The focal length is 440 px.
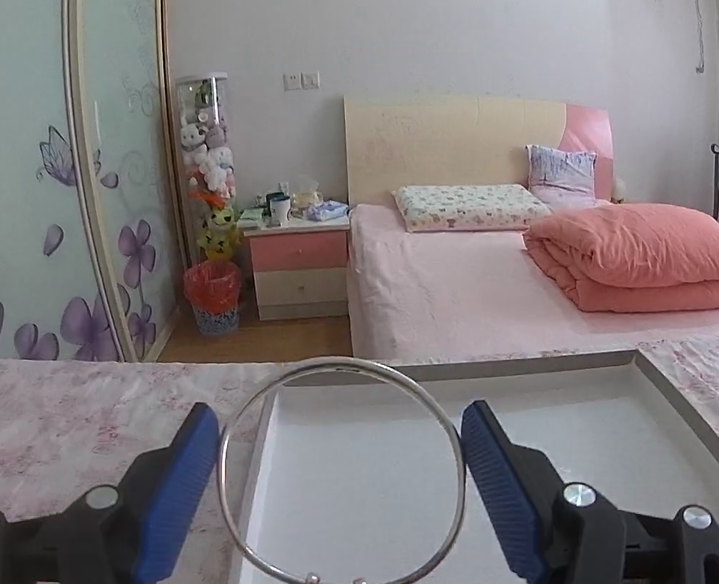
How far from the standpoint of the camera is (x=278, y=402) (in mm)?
334

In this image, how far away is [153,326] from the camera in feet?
5.849

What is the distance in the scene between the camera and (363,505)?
25.4cm

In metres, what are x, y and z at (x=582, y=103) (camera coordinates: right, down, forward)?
(1.270, -1.064, 2.089)

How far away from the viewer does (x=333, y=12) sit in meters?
1.851

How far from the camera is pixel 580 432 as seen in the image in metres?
0.301

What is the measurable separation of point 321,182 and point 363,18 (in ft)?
2.905

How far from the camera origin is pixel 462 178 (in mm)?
2138

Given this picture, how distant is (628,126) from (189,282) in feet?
8.482

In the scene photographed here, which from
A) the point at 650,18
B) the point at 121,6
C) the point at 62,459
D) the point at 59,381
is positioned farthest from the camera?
the point at 650,18

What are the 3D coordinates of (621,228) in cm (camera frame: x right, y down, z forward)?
(77.8, -19.2, 112.7)

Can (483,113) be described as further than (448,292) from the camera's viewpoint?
Yes

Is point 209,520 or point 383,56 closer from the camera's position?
point 209,520

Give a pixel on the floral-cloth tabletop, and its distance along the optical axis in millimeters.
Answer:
(8, 448), 272 millimeters

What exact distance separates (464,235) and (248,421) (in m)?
1.533

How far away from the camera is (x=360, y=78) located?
199.3cm

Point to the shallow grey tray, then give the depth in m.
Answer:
(693,428), 0.256 m

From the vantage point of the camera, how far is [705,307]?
3.540 feet

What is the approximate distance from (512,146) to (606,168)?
59.9cm

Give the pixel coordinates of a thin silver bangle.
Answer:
[229,507]
